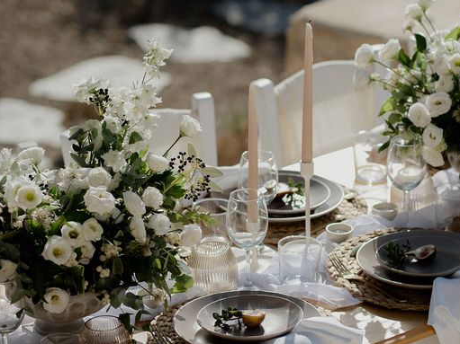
Q1. please estimate depth for the white ceramic plate near <217, 343>
Report lengths in centimetres. Round it.
A1. 267 cm

Q2. Camera-to-woven rattan placemat near <369, 285> range in centimetres? Round it.
A2. 290 cm

Q3. So is the blush tapered candle near <308, 100> further from the camera than 700 cm, would you say?
A3. no

Q4. What distance is pixel <399, 80> from the camera at in centimetres? Round it.
A4. 316 cm

Q5. Determine whether pixel <404, 77> or pixel <350, 339> is closer to the camera.
A5. pixel <350, 339>

Q6. Give me the range from the camera to pixel <248, 269>. Report lengths in centimetres. Round it.
A6. 296 cm

